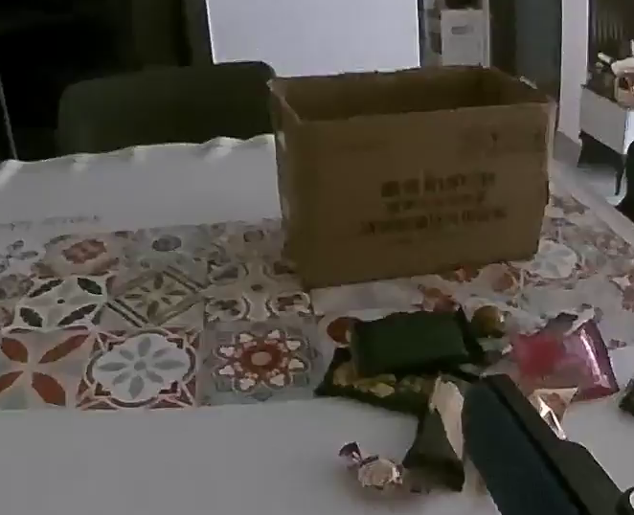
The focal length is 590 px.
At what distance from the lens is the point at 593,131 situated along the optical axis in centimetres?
250.6

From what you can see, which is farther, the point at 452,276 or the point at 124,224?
the point at 124,224

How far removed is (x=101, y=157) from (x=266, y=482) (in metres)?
0.671

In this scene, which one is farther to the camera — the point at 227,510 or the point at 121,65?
the point at 121,65

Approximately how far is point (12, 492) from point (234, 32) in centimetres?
144.5

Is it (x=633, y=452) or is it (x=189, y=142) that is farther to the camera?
(x=189, y=142)

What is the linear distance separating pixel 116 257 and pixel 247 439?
0.293 meters

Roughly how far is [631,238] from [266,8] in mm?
1252

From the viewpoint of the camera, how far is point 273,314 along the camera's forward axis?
1.591 feet

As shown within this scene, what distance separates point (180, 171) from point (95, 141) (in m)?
0.214

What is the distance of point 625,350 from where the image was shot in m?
0.415

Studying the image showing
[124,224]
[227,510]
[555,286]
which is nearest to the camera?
[227,510]

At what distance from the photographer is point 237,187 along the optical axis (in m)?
0.725

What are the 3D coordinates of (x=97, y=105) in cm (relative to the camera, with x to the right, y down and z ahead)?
(-35.3, -24.6, 88.6)

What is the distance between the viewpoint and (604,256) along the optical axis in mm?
540

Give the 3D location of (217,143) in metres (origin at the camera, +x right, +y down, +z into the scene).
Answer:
(-0.150, -0.175, 0.882)

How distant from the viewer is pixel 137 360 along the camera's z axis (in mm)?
434

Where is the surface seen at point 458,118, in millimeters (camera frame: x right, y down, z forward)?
(115, -109, 455)

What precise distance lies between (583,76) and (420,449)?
2.729m

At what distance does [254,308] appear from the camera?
0.491 metres

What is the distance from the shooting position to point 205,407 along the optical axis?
38.8 centimetres

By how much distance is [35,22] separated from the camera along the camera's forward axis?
5.122 ft

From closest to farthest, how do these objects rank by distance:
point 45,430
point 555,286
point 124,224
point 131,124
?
point 45,430, point 555,286, point 124,224, point 131,124
